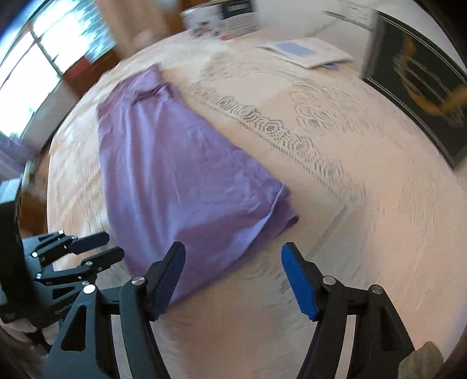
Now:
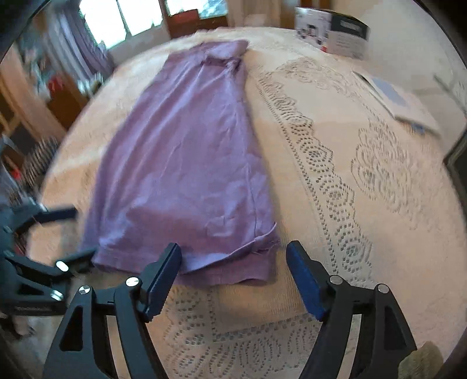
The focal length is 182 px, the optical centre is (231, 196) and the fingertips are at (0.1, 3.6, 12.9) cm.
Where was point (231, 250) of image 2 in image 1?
[267, 213]
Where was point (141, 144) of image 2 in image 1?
[142, 188]
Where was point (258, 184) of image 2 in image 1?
[253, 165]
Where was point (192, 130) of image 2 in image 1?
[177, 157]
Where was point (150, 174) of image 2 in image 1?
[170, 203]
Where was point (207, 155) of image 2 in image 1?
[204, 168]
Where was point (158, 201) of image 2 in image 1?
[193, 216]
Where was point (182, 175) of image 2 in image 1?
[197, 190]
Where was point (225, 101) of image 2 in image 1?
[183, 123]
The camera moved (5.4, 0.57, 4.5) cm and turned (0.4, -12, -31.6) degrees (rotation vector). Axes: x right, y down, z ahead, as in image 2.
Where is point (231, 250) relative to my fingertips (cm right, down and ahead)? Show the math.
In image 1: (267, 213)
Lens distortion: small
Corrected for the turn = (267, 213) rotated by (-0.4, 12, 31.6) degrees = (291, 243)
Disparity in x = 291 - 231 = 60 px
Pixels from centre = 291 - 231 = 60 px
Depth = (focal length * move right - pixels from centre * move ahead) / disparity = (182 * 5.4 - 60 * 4.5) / 60 = (982.8 - 270) / 60 = 712.8 / 60 = 11.9 cm
Right of the camera ≈ 0.0 cm
Down from the camera ≈ 3.7 cm
Offset = (right, down, depth) - fingertips = (0.0, 3.7, 11.9) - (0.1, 3.6, 12.9) = (-0.1, 0.1, -1.0) cm
Between the fingers? yes
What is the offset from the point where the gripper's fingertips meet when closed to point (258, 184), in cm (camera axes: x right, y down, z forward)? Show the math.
In image 1: (253, 165)
Lens distortion: small
Corrected for the turn = (253, 165) rotated by (-0.4, 12, 31.6) degrees = (305, 192)
Disparity in x = 305 - 258 = 47 px
Pixels from centre = 305 - 231 = 74 px
Depth = (focal length * move right - pixels from centre * move ahead) / disparity = (182 * 5.4 - 74 * 4.5) / 47 = (982.8 - 333) / 47 = 649.8 / 47 = 13.8 cm
Right of the camera = (x - centre x) * depth / focal length = (258 - 231) * 13.8 / 182 = 2.0 cm
Down from the camera = (y - centre y) * depth / focal length = (184 - 196) * 13.8 / 182 = -0.9 cm
Offset = (right, down, depth) - fingertips = (2.0, -0.9, 13.8) - (0.1, 3.6, 12.9) = (1.9, -4.5, 0.9) cm
Between the fingers? no
